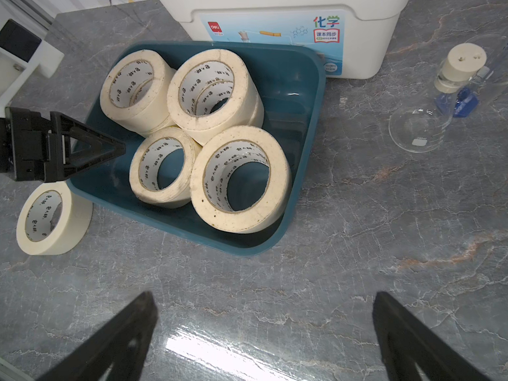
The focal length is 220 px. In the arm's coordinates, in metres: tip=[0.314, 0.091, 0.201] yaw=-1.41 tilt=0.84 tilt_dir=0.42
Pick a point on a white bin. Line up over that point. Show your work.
White bin: at (282, 40)
Where the gripper would land: (305, 279)
Gap right in the picture ≈ -0.005 m
Gap up in the picture ≈ 0.261 m
Picture right, in the arm's axes = (cos(yaw), sin(yaw)) = (cos(-1.41), sin(-1.41)) = (0.160, -0.987)
Picture up, in the arm's axes = (-sin(yaw), cos(yaw)) = (0.987, 0.160)
Move = gap right · picture right + gap up · picture up = -0.005 · (0.160, -0.987) + 0.261 · (0.987, 0.160) = (0.257, 0.047) m
Target = tip + move = (0.314, 0.091) + (0.257, 0.047) = (0.571, 0.138) m
Distance to move = √(0.257² + 0.047²) = 0.261 m
Lined up already (within 0.02 m)? 0.261 ≥ 0.02, so no
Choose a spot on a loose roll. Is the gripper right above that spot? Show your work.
Loose roll: at (55, 239)
Where the gripper would land: (305, 279)
Gap right in the picture ≈ -0.387 m
Gap up in the picture ≈ 0.046 m
Picture right, in the arm's axes = (cos(yaw), sin(yaw)) = (cos(-1.41), sin(-1.41)) = (0.160, -0.987)
Picture up, in the arm's axes = (-sin(yaw), cos(yaw)) = (0.987, 0.160)
Move = gap right · picture right + gap up · picture up = -0.387 · (0.160, -0.987) + 0.046 · (0.987, 0.160) = (-0.017, 0.389) m
Target = tip + move = (0.314, 0.091) + (-0.017, 0.389) = (0.297, 0.480) m
Distance to move = √((-0.017)² + 0.389²) = 0.389 m
Lined up (within 0.02 m)? 0.389 ≥ 0.02, so no
